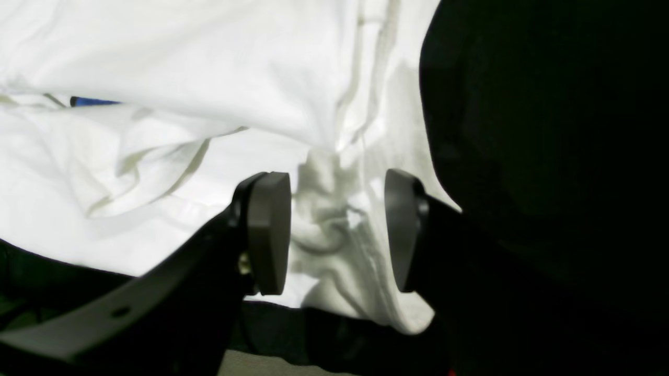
More than 9 cm between the camera and the spot at pixel (x=124, y=104)? Reply YES or NO.
YES
More than 26 cm between the camera and the spot at pixel (x=415, y=36)? Reply YES or NO.
NO
More than 10 cm between the camera and the spot at pixel (x=576, y=121)? Reply YES or NO.
YES
More than 11 cm between the camera and the spot at pixel (x=451, y=187)? Reply YES or NO.
YES
More than 40 cm between the camera and the spot at pixel (x=366, y=42)? Reply YES or NO.
NO
